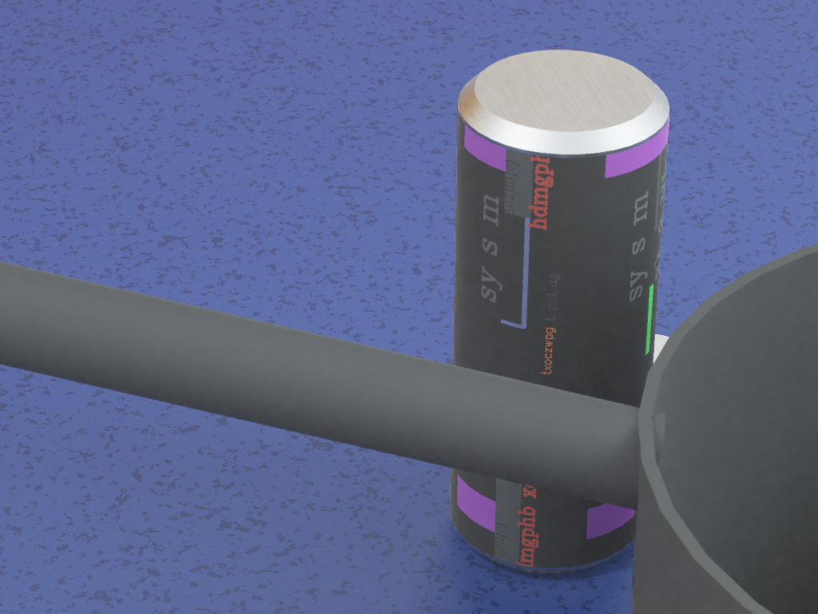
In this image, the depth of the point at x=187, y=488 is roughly 30 inches.
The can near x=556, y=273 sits 26 inches from the camera.
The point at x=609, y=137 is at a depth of 26 inches.
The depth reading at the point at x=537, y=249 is 26 inches.
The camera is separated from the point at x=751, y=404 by 26 inches.
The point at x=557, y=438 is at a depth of 23 inches.
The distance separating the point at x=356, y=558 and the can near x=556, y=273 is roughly 4 inches.
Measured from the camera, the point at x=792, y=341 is 26 inches away.
